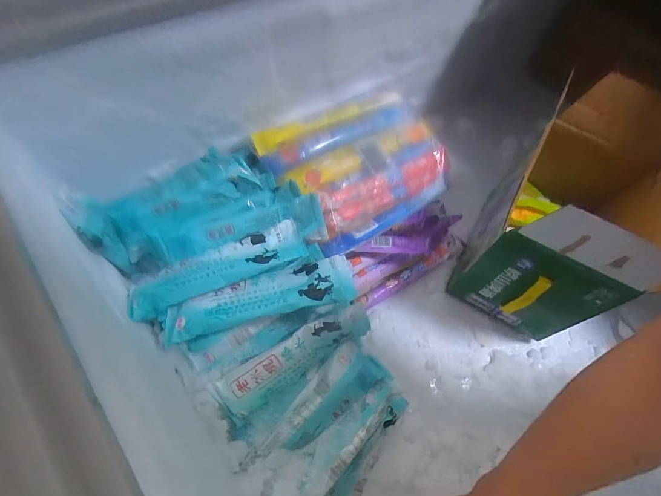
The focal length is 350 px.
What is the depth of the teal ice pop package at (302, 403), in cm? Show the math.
Endpoints: (240, 464), (376, 360)
True size ≈ 20.4 cm
Size in the image = √((376 − 240)² + (464 − 360)²) = 171 px
Distance = focal length × true size / size in the image = 350 × 20.4 / 171 = 41.8 cm
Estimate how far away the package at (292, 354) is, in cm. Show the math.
Endpoints: (221, 404), (364, 309)
True size ≈ 20.0 cm
Size in the image = √((364 − 221)² + (404 − 309)²) = 172 px
Distance = focal length × true size / size in the image = 350 × 20.0 / 172 = 40.7 cm
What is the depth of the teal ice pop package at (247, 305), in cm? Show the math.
Endpoints: (164, 320), (352, 276)
True size ≈ 20.2 cm
Size in the image = √((352 − 164)² + (320 − 276)²) = 193 px
Distance = focal length × true size / size in the image = 350 × 20.2 / 193 = 36.6 cm
